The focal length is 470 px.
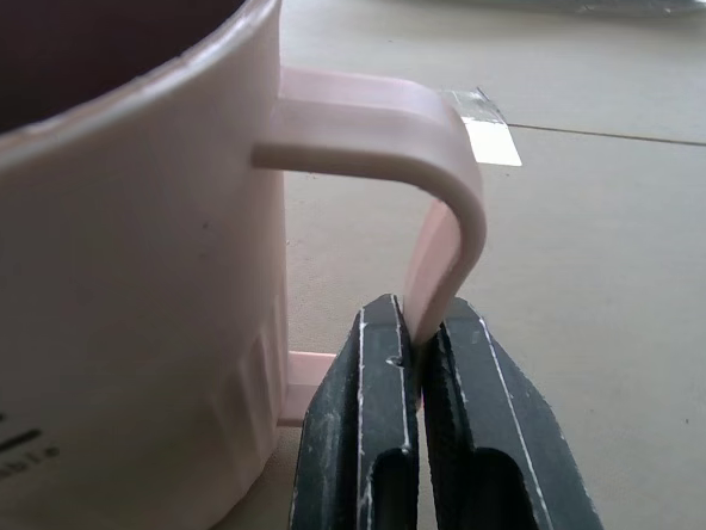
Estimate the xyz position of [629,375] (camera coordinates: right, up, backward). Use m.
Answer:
(0.077, -0.031, -0.130)

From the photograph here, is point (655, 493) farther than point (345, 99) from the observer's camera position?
Yes

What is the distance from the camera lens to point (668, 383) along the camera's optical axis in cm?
12.9

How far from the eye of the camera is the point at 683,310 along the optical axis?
14.8 centimetres

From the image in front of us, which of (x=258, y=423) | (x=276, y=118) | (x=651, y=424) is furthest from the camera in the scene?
(x=651, y=424)

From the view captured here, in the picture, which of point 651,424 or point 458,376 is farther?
point 651,424

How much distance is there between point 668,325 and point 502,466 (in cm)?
11.5

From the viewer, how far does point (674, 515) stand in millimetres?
107

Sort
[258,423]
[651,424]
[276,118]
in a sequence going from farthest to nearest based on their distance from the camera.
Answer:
[651,424] > [258,423] > [276,118]

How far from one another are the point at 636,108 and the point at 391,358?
236 millimetres

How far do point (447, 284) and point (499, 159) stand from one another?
14.9 cm

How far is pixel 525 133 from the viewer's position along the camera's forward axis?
0.216m

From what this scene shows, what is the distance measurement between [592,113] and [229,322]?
8.95 inches

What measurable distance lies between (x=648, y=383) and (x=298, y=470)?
0.112m

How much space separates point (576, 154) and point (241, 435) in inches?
7.34

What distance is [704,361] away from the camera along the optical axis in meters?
0.135

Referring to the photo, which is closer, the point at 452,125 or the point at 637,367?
the point at 452,125

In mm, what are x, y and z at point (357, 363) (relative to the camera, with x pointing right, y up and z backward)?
(1, -15, -71)

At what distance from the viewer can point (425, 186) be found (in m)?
0.059

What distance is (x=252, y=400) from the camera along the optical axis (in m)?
0.086

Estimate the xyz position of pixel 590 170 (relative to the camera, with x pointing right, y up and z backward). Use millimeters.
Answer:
(102, 41, -199)

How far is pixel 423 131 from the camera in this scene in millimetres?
61

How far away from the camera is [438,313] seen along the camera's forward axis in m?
0.073
